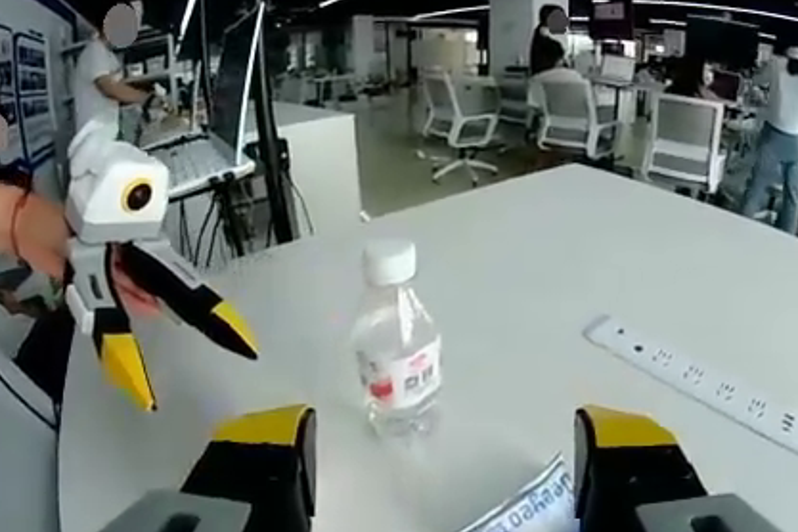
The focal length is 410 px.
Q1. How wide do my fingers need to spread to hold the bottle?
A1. Around 5.7 cm.

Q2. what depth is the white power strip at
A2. Around 28.3 cm.

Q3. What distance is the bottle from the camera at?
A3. Around 24.6 cm.

